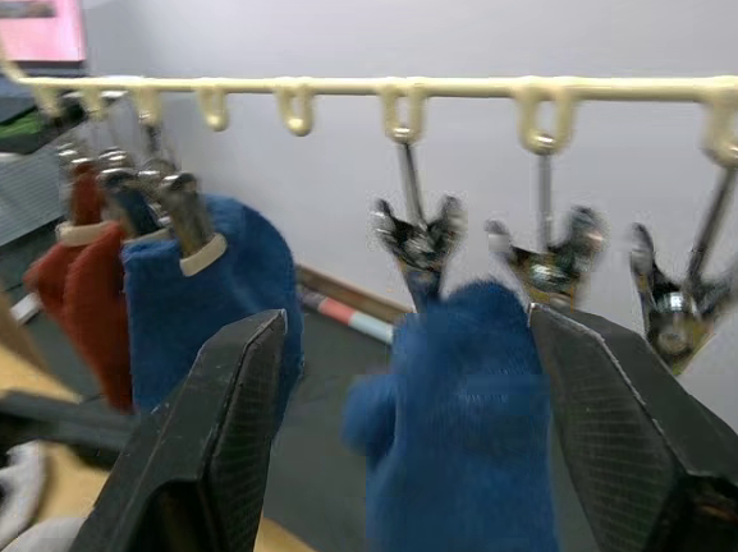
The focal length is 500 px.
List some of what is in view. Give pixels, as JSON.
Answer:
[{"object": "free clips", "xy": [673, 286]}, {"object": "blue sock", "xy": [462, 440]}]

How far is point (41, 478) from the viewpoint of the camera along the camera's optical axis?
14.50 inches

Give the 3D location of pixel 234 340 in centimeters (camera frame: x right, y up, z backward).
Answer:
(-2.2, -1.0, -8.2)

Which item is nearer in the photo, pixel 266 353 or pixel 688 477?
pixel 688 477

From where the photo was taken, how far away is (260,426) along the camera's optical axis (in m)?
0.079

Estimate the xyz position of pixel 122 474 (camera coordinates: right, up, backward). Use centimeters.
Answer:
(-3.1, -2.5, -6.2)

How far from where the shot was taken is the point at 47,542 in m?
0.333

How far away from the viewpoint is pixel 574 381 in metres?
0.083

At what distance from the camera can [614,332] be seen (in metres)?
0.080

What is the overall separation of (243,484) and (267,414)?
14mm

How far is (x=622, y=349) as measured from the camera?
76 millimetres

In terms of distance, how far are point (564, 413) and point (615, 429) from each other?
1.7cm

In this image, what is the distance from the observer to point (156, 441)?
6.4 cm

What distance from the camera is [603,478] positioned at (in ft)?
0.238

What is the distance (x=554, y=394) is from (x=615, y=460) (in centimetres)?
2.4

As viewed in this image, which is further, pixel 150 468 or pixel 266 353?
pixel 266 353
